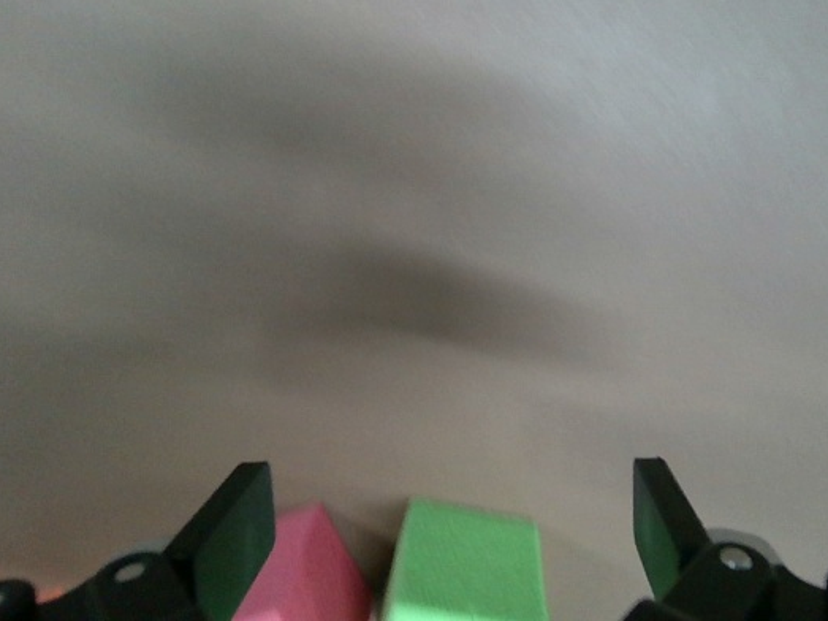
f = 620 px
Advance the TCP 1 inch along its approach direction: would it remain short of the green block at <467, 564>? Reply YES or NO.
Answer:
YES
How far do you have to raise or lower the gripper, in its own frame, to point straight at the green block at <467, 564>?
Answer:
down 3.1 inches
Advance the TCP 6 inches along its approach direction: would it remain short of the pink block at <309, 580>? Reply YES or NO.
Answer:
NO
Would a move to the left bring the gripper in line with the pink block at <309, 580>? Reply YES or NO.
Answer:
YES
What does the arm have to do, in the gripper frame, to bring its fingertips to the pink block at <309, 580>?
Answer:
left 2.5 inches, down 3.4 inches, forward 2.9 inches
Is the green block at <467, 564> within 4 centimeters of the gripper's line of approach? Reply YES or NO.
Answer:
NO
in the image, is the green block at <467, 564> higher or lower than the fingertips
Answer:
lower
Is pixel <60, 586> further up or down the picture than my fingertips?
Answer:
down
